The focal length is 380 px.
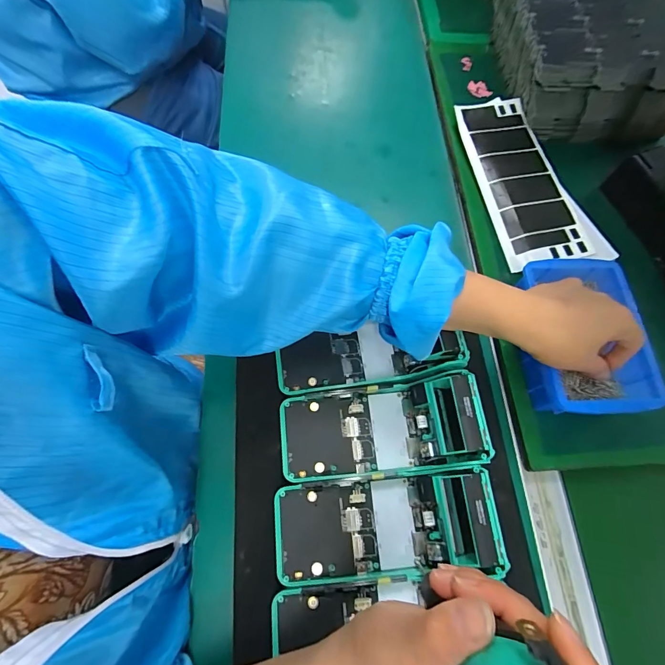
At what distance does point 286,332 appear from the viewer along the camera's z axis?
0.292 metres

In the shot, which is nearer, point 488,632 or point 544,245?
point 488,632

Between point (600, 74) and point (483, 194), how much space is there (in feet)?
0.576

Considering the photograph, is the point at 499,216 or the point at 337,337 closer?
the point at 337,337

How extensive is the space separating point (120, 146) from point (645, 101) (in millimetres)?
594

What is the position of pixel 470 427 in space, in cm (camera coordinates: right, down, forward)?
(10.9, 7.5, 30.3)

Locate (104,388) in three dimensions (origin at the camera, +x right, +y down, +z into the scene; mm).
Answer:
(-126, 31, 213)

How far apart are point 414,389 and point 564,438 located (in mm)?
164

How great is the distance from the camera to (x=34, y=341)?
178mm

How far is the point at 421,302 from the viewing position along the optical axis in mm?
270

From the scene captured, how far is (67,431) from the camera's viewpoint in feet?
0.616

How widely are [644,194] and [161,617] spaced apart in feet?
2.108

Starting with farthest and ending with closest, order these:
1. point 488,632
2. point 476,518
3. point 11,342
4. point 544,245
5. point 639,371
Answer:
point 544,245
point 639,371
point 476,518
point 11,342
point 488,632

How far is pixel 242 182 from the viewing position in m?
0.276

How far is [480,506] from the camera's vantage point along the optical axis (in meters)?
0.282

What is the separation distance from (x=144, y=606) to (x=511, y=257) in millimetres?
455

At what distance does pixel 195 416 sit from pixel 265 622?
17.3cm

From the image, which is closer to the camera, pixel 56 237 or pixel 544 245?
pixel 56 237

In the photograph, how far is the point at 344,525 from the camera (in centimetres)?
32.1

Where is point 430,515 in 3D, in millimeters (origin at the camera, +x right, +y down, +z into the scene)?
(79, 148, 310)

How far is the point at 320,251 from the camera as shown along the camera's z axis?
266mm

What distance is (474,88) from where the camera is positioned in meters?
0.540

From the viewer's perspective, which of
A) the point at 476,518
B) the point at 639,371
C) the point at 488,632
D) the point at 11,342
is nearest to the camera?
the point at 488,632
